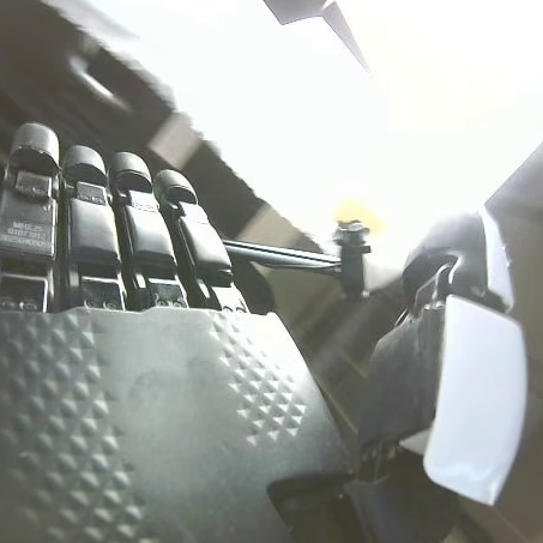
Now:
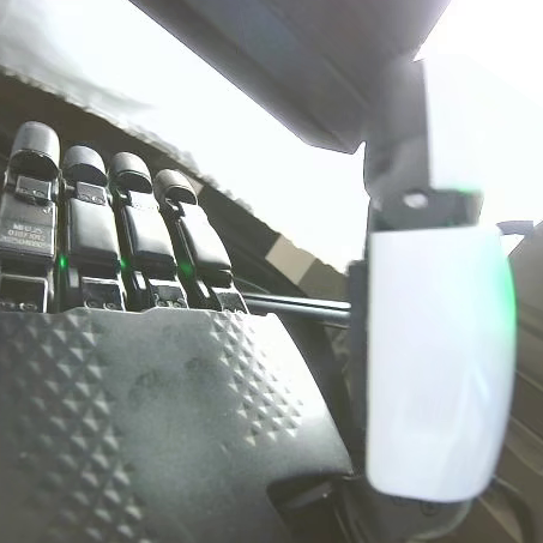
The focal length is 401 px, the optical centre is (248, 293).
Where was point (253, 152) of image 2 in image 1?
[229, 100]
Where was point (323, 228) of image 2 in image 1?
[283, 182]
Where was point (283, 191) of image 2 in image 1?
[252, 141]
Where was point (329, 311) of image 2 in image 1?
[282, 256]
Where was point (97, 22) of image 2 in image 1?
out of view
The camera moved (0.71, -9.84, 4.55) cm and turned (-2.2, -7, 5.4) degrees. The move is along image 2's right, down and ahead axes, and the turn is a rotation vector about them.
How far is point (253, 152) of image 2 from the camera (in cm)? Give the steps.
In image 1: (229, 100)
Lens distortion: small
Corrected for the turn = (229, 100) rotated by (2.2, 7, -5.4) degrees = (259, 81)
Parallax in y = 81 - 152 = -71 px
Pixels from centre = 81 - 293 = -212 px
Depth = (focal length · move down - pixels from centre · move ahead) / parallax = (401 · (-9.84) - (-212) · 4.55) / (-71) = (-3945.84 - (-964.6)) / (-71) = -2981.24 / (-71) = 42.0 cm
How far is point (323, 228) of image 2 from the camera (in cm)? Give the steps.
In image 1: (283, 182)
Lens distortion: small
Corrected for the turn = (283, 182) rotated by (2.2, 7, -5.4) degrees = (322, 158)
Parallax in y = 158 - 228 = -70 px
Pixels from centre = 158 - 293 = -135 px
Depth = (focal length · move down - pixels from centre · move ahead) / parallax = (401 · (-9.84) - (-135) · 4.55) / (-70) = (-3945.84 - (-614.25)) / (-70) = -3331.59 / (-70) = 47.6 cm
